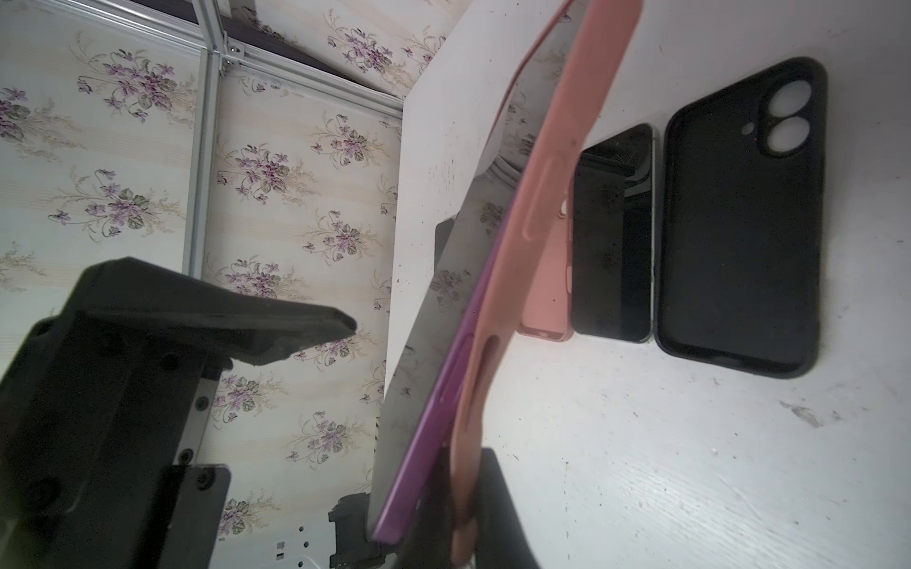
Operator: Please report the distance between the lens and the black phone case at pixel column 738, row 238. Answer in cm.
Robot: approx. 18.1 cm
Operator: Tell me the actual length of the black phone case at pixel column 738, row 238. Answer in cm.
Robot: approx. 15.4 cm
